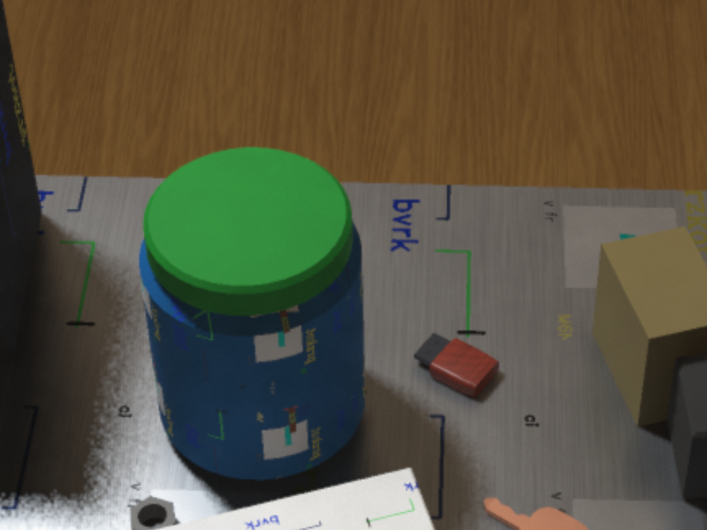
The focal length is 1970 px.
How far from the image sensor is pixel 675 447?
2.451 feet

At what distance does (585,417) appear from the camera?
0.766 meters

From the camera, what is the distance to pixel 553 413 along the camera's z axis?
76.8 centimetres

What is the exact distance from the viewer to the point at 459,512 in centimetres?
73.6

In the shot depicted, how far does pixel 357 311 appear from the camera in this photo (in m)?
0.715

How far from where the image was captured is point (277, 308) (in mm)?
680
